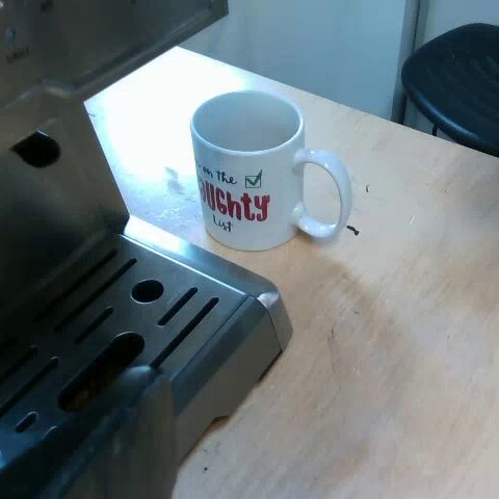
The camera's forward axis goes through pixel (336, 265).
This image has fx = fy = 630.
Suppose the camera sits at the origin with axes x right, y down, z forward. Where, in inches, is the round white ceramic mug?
(-2.7, -3.9, 19.4)
